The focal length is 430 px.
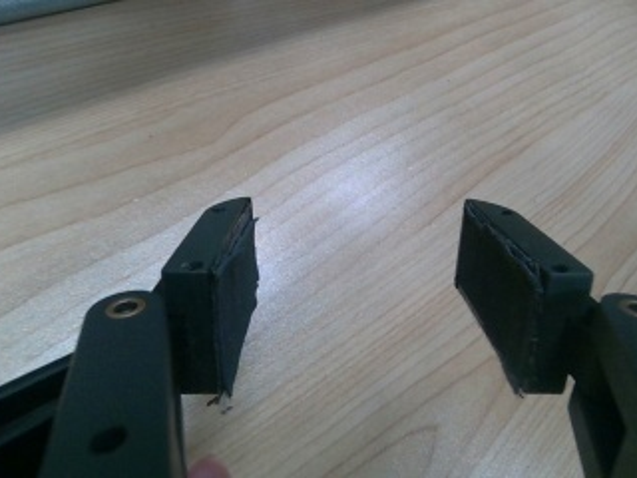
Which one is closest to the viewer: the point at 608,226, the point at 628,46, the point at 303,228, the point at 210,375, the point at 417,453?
the point at 210,375

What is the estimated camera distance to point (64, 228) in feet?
0.431

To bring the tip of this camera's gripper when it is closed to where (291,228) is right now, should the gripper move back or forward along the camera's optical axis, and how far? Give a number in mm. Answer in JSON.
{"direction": "forward", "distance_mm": 43}

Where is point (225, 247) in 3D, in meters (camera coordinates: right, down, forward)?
(-0.018, 0.002, 0.086)

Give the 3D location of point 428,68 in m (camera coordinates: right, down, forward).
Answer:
(0.054, -0.083, 0.209)

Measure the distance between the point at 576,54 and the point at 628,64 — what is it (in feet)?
0.138

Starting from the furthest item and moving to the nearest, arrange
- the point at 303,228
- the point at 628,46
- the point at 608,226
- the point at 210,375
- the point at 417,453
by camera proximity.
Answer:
1. the point at 628,46
2. the point at 608,226
3. the point at 303,228
4. the point at 417,453
5. the point at 210,375

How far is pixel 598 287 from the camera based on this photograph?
17.4cm

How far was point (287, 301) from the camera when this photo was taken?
0.139m

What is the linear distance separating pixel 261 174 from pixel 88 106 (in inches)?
2.51

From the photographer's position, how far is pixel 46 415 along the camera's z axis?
2.62 inches

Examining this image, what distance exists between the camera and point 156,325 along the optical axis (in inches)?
2.74

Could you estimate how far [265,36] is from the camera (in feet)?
0.619

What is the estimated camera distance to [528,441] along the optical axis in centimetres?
13.8

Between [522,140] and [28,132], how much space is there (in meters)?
0.202

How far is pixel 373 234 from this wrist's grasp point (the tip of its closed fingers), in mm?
53

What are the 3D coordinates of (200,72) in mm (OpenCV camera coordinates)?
(-46, -65, 171)

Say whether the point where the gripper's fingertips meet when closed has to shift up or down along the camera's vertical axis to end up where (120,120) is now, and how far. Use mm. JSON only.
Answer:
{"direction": "up", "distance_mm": 37}

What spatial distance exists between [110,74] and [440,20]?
16.8 centimetres

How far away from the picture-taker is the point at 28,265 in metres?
0.124

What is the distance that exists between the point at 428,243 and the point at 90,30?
0.498 feet

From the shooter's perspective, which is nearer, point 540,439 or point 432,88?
point 540,439

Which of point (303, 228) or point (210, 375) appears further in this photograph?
point (303, 228)

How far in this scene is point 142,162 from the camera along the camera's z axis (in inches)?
5.81

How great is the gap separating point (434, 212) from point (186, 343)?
11.9 centimetres

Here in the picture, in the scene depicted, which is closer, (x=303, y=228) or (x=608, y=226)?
(x=303, y=228)

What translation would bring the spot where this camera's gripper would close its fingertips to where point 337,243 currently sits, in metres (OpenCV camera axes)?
(-0.001, 0.006, 0.045)
